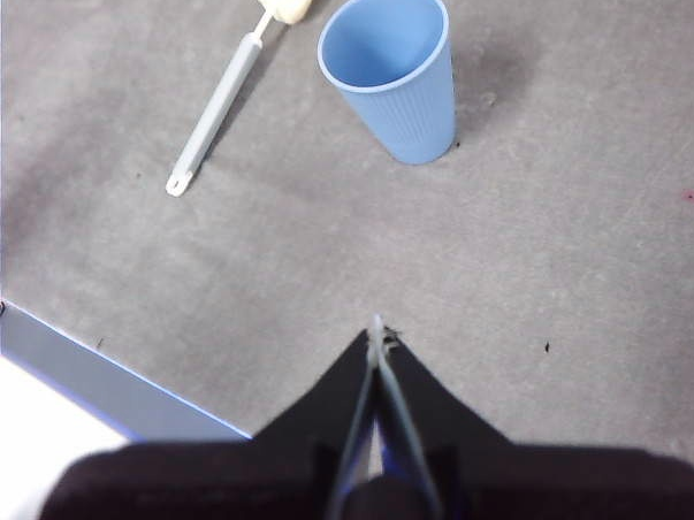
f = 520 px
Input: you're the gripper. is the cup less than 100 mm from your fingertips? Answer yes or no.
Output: No.
